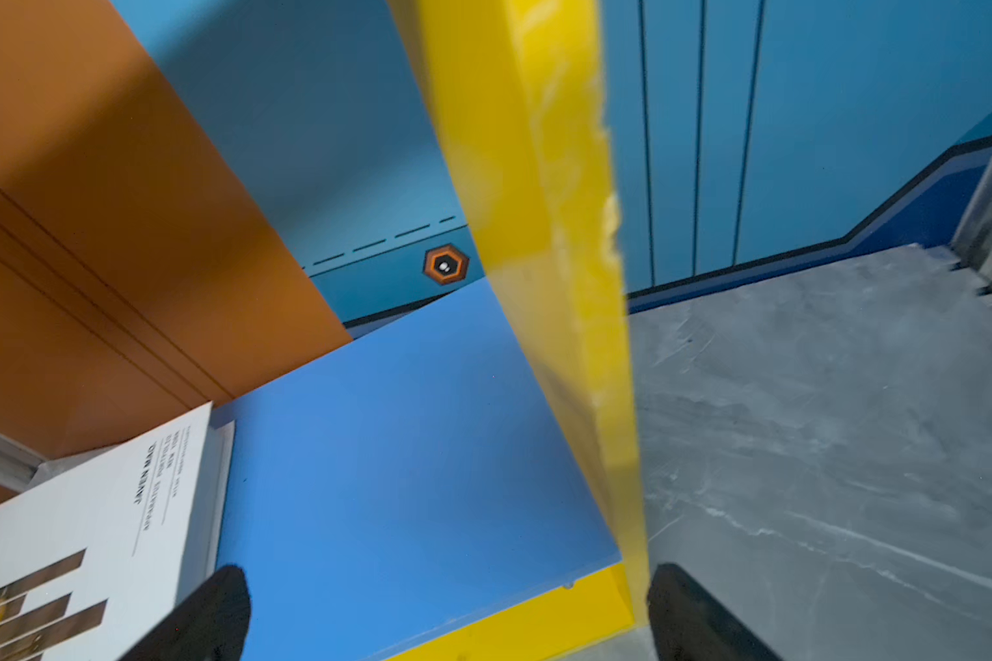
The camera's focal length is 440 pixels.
**From the camera's view, which side of the gripper, left or right, is the same side the white book is on?**
Left

**Is the horizontal gap from the white book to the left edge bigger than half the image width?**
No

